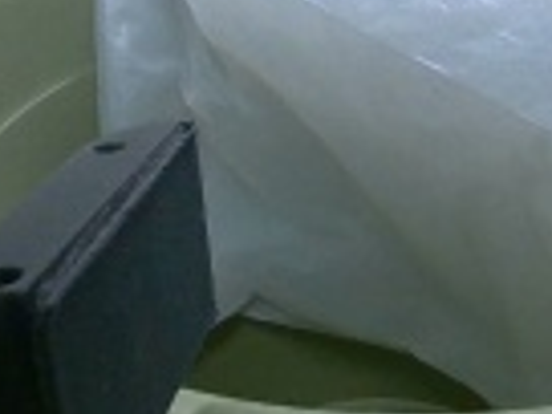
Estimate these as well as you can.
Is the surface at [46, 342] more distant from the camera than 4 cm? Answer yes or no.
Yes

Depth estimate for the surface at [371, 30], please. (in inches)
7.2 in

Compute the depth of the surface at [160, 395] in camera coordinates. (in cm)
9.9 cm

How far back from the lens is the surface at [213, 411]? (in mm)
109 mm

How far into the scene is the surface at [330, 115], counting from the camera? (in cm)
19.4 cm

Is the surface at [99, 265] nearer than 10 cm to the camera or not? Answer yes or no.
Yes

